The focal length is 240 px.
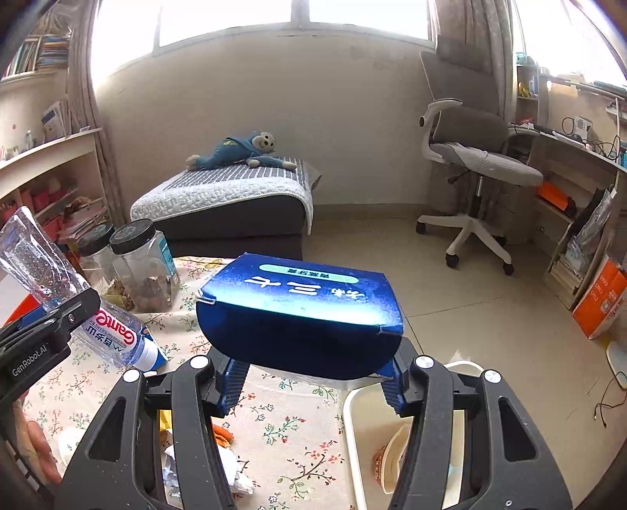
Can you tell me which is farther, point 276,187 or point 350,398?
point 276,187

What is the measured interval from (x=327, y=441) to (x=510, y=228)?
56.70 inches

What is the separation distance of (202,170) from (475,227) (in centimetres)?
124.7

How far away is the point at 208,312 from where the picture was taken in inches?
2.67

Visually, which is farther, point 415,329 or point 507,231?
point 507,231

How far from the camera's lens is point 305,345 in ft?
0.22

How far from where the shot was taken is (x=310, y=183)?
97.2cm

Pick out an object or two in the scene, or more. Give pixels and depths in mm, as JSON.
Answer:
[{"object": "white bin", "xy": [355, 432], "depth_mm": 239}, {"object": "blue carton", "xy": [300, 314], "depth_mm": 64}]

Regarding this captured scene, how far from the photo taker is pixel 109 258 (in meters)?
0.33

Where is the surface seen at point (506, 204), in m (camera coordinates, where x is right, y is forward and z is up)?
(1.106, 1.046, 0.297)

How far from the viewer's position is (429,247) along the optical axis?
1069 mm

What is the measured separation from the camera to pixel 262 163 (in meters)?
0.80

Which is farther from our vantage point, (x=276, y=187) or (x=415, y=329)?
(x=415, y=329)

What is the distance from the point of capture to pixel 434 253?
102.6cm

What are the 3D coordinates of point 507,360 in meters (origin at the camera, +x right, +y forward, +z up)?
(0.601, 0.518, -0.321)

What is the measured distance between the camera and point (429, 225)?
4.053 feet

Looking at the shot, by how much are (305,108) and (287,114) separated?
9.5cm

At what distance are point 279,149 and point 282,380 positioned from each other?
3.566ft
